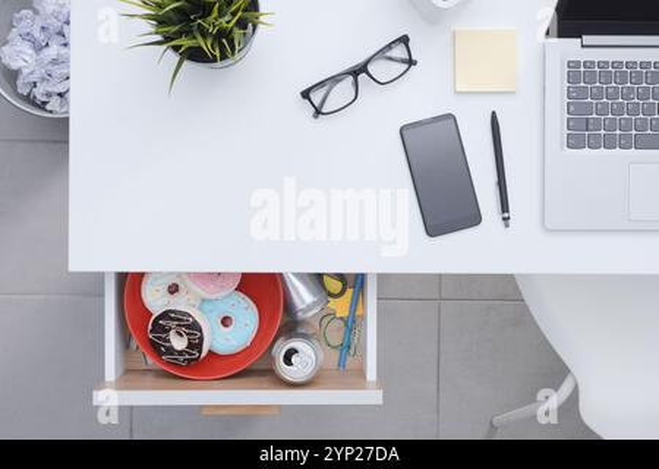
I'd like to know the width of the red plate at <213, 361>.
about 0.2 m
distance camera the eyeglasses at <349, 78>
about 1.3 m
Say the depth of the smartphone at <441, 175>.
about 1.3 m
